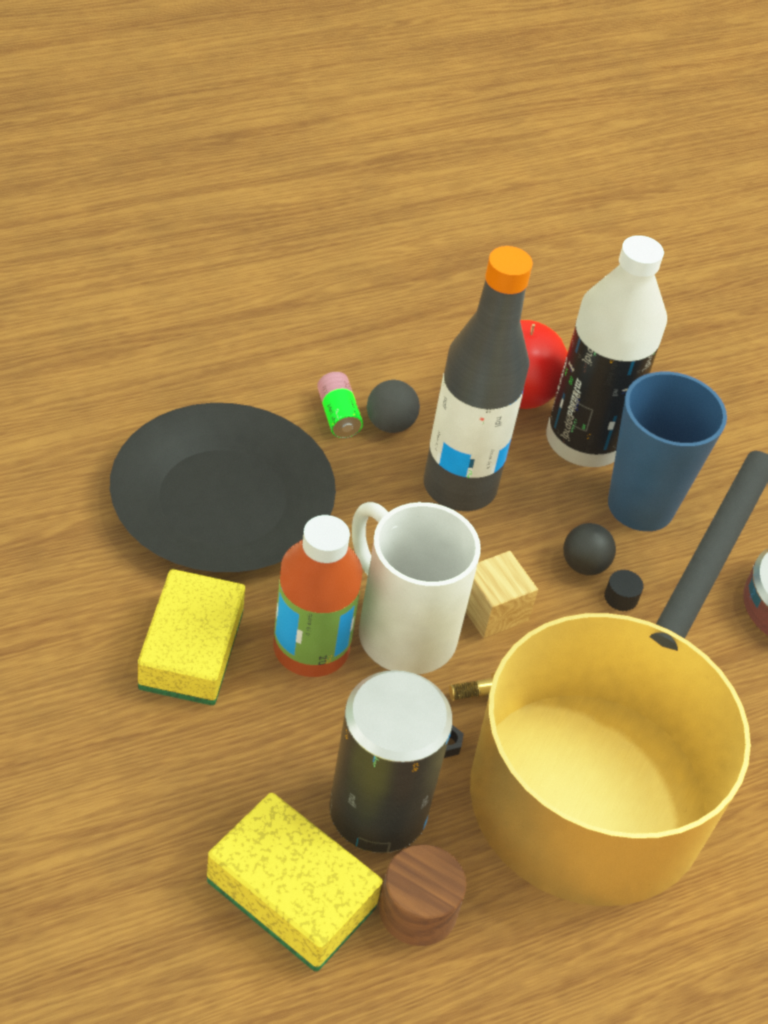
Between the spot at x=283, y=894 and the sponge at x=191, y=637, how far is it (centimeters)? 20.4
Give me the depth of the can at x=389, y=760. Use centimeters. 97.0
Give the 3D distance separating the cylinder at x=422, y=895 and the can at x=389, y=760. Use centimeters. 9.5
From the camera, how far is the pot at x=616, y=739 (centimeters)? 113.5
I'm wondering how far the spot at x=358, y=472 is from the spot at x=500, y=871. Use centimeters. 35.6
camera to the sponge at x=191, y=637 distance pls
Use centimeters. 111.4
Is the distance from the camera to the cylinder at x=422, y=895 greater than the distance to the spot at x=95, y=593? No
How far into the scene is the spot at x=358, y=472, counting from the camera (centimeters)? 127.5
